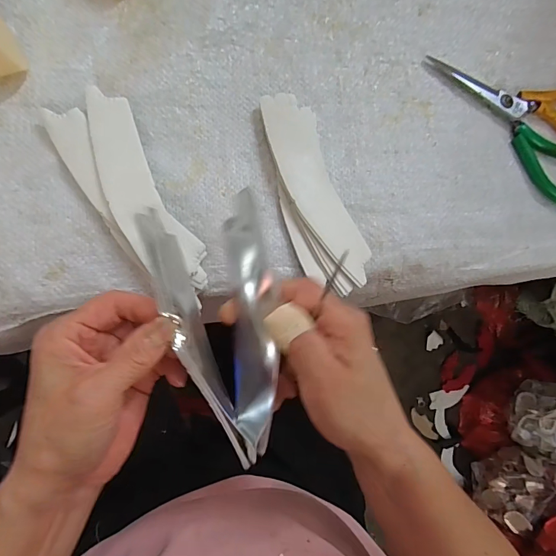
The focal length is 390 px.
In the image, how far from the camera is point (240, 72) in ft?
1.082

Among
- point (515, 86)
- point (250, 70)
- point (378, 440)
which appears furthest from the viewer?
point (515, 86)

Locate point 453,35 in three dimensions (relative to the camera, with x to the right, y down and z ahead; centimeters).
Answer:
(15.1, -20.7, 37.6)

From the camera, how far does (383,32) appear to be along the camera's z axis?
363 millimetres

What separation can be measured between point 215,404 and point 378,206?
0.211m

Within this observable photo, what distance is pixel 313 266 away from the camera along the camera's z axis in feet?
1.009

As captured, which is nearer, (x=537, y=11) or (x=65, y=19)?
(x=65, y=19)

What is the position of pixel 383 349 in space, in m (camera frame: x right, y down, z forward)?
(0.278, 0.194, 1.039)

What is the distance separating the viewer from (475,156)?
0.359 metres

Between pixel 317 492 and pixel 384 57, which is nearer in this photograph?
pixel 384 57

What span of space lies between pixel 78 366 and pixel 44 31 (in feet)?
0.846

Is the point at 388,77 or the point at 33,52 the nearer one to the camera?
the point at 33,52

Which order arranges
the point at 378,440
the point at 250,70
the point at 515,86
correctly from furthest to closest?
the point at 515,86, the point at 250,70, the point at 378,440

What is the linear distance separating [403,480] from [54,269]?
269 mm

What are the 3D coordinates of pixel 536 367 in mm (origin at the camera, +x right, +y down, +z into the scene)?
(702, 250, 1081)

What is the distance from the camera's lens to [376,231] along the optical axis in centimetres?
33.1

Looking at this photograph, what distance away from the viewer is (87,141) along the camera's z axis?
282mm

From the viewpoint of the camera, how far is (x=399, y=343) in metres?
1.062

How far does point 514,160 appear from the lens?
36.4 cm

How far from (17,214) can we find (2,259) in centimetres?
3.4

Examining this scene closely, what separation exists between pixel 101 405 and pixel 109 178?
0.546 ft

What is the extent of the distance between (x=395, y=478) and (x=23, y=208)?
0.303m

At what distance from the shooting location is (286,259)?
31.0 centimetres
